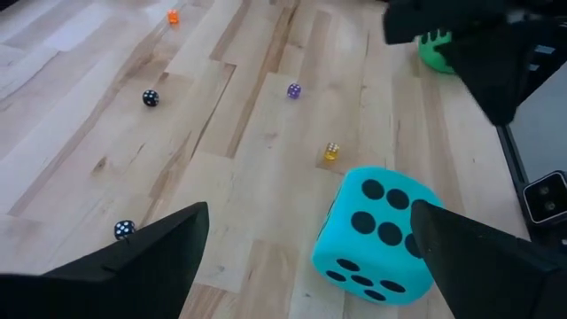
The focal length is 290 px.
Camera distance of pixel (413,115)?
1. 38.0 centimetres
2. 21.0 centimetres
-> 1
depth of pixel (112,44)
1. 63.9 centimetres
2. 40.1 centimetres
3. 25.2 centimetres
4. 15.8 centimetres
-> 2
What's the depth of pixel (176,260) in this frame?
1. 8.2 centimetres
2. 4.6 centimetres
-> 1
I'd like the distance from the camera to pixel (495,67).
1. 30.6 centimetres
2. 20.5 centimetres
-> 2
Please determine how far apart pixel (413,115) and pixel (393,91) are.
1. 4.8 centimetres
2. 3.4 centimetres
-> 1
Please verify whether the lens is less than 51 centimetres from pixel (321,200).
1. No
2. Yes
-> 2
